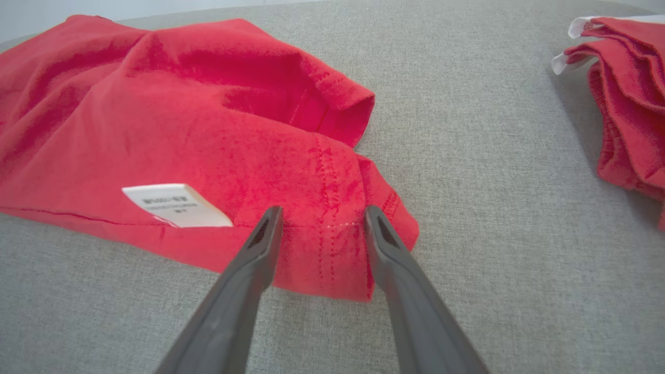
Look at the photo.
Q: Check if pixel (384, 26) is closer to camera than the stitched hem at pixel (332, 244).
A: no
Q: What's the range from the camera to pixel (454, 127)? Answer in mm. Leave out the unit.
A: 163
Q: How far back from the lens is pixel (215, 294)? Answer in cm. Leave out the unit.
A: 6.8
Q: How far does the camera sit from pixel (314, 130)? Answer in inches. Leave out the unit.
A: 5.8
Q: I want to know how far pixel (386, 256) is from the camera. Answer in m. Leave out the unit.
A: 0.080
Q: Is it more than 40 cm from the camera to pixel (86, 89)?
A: no
